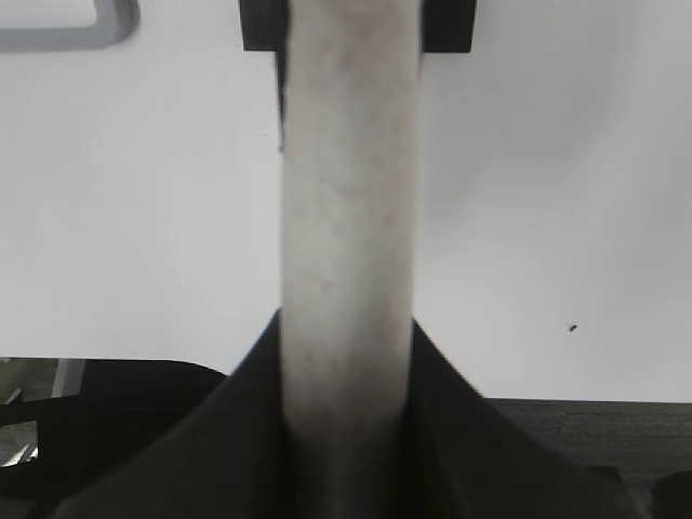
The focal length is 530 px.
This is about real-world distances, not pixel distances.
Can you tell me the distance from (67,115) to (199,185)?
53 millimetres

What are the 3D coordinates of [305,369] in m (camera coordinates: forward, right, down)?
(0.080, -0.006, 0.020)

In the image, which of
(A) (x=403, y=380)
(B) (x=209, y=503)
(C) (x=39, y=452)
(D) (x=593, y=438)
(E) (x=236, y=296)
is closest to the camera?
(B) (x=209, y=503)

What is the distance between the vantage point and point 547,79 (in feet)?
0.612

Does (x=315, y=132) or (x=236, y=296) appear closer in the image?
(x=315, y=132)

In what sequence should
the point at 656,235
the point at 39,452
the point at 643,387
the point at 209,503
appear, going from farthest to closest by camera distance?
the point at 39,452, the point at 643,387, the point at 656,235, the point at 209,503

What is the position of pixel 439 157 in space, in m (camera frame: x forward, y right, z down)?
(0.205, 0.035, -0.032)

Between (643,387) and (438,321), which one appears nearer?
(438,321)

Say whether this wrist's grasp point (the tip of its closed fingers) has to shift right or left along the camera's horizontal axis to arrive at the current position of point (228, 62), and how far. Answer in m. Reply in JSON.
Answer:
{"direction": "left", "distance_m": 0.041}

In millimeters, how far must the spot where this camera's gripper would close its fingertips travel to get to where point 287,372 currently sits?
39

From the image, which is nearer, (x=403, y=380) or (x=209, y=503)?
(x=209, y=503)

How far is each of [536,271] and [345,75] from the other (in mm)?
190

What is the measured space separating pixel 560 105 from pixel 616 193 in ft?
0.154

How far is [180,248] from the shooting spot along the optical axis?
0.235 metres

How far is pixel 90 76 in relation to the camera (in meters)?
0.192

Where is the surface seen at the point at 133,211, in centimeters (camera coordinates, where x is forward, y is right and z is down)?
(22.5, -9.0, -1.2)

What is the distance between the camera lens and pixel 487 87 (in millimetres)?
189

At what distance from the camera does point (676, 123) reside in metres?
0.194

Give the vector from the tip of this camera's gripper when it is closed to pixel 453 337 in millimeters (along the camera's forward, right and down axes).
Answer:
(141, 53, 23)

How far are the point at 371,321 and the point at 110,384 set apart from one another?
1.676 feet

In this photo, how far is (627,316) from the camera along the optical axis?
9.82 inches

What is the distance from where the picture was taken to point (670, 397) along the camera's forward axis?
0.283m

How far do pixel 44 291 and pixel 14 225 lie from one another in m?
0.037

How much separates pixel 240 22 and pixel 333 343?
13.8 centimetres

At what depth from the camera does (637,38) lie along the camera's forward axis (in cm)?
17.8

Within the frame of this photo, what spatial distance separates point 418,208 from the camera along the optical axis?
21.9cm

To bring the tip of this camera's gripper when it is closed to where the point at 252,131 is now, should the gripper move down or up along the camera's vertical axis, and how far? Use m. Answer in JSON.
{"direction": "up", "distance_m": 0.067}
